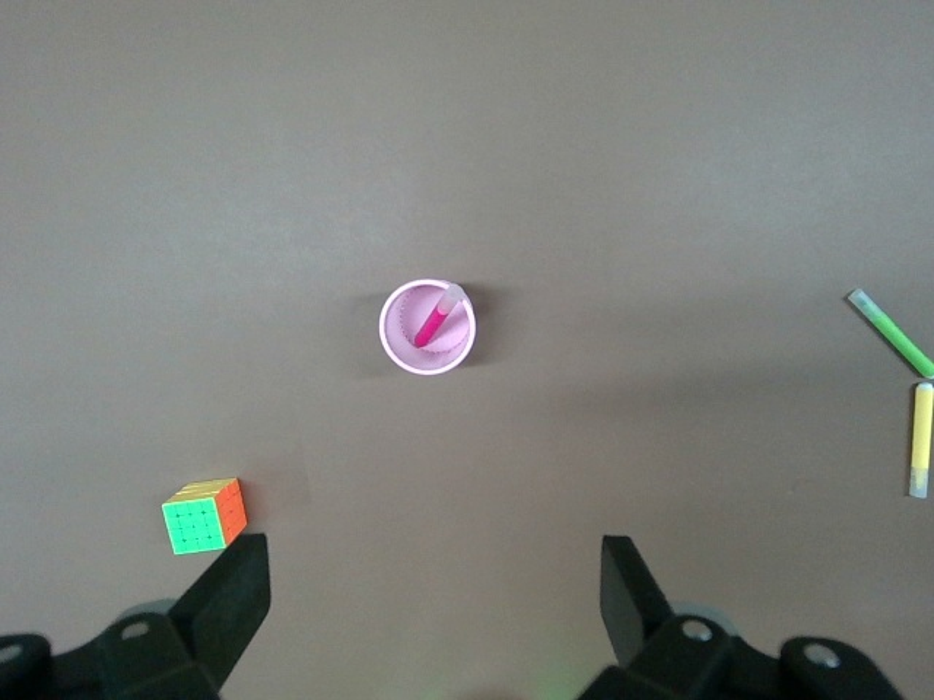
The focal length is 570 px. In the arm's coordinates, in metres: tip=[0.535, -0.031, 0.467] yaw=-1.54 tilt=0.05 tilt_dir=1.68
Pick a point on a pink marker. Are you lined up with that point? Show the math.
Pink marker: pixel (453, 298)
Going straight down, the gripper lands at: (482, 373)
Offset right in the picture ≈ -0.025 m
Offset up in the picture ≈ 0.084 m
Picture right, in the arm's axes = (cos(yaw), sin(yaw)) = (cos(-1.54), sin(-1.54)) = (0.031, -1.000)
Picture up, in the arm's axes = (-sin(yaw), cos(yaw)) = (1.000, 0.031)
Move = offset right × picture right + offset up × picture up = -0.025 × (0.031, -1.000) + 0.084 × (1.000, 0.031) = (0.083, 0.028) m
Goal = tip + move = (0.535, -0.031) + (0.083, 0.028) = (0.618, -0.003) m
Length of the move = √(0.083² + 0.028²) = 0.088 m
Lined up (within 0.02 m)? 0.088 ≥ 0.02, so no
